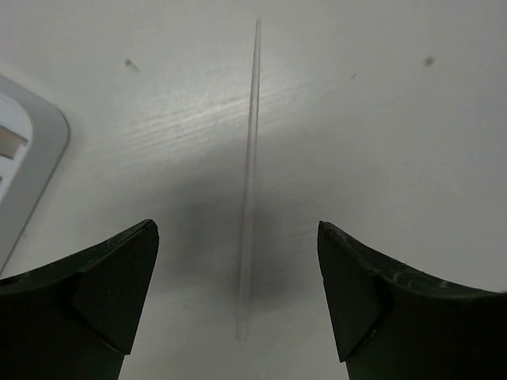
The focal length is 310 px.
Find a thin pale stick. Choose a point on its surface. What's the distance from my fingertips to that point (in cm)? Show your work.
Where the fingertips would meet: at (236, 228), depth ≈ 14.9 cm
Thin pale stick: at (250, 158), depth ≈ 22.3 cm
Ahead = object depth - fingertip depth = 22.3 - 14.9 = 7.4 cm
Right of the fingertips ≈ 0.8 cm
Down from the fingertips ≈ -4.1 cm
Straight-line distance = sqrt(ahead^2 + right^2 + down^2) = sqrt(7.4^2 + 0.8^2 + (-4.1)^2) = 8.5 cm
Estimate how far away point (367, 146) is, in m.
0.228
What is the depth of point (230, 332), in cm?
24.5
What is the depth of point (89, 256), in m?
0.098
